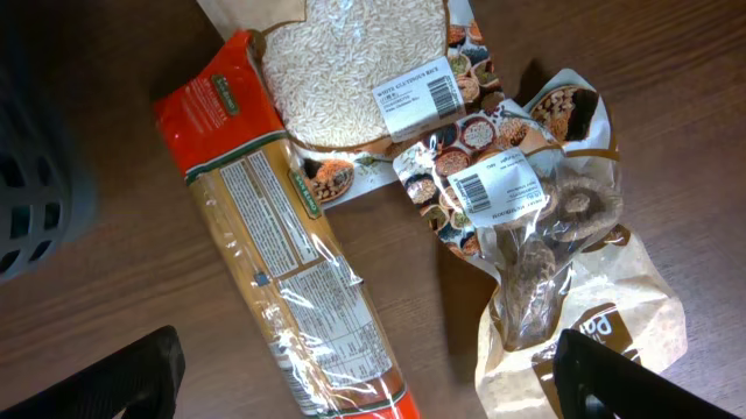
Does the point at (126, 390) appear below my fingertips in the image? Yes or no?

Yes.

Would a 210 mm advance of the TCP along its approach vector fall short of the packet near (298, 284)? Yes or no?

No.

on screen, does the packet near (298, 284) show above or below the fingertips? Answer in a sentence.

The packet near (298, 284) appears above the fingertips in the photo.

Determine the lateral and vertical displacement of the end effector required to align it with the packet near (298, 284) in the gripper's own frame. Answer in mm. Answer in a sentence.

The gripper should go 45 mm left and 70 mm down.

